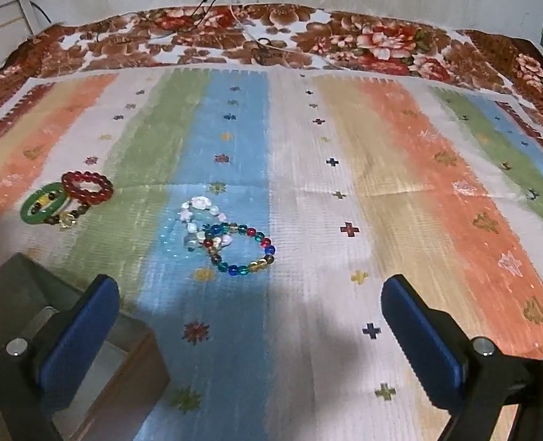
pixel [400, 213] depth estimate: 13.8 in
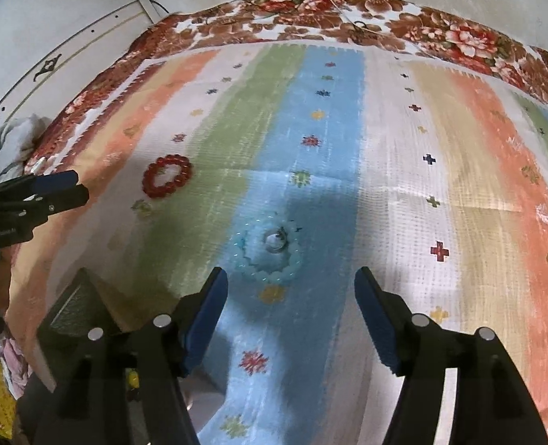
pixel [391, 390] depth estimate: 5.4 in
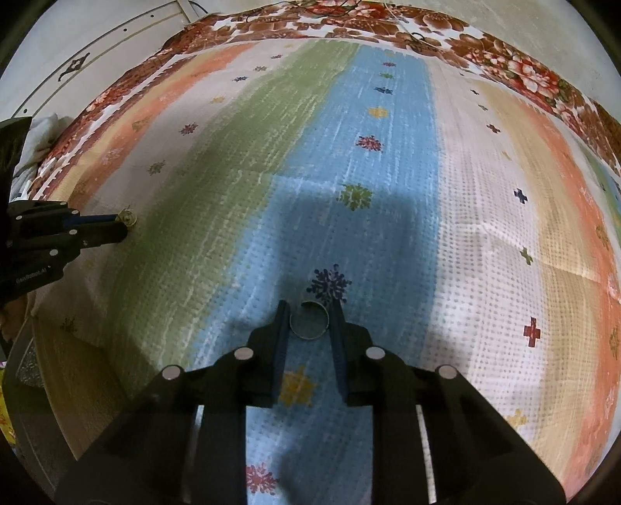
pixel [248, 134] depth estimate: 7.6 in
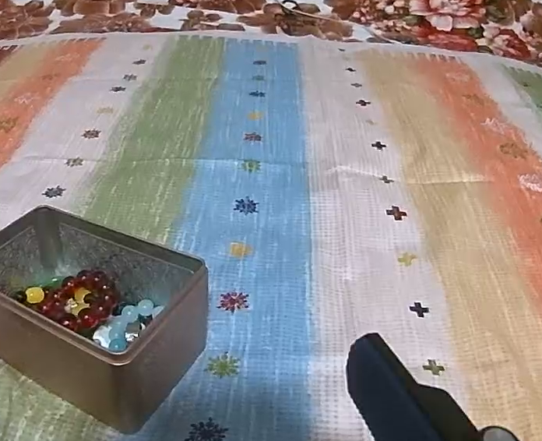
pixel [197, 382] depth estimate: 11.4 in
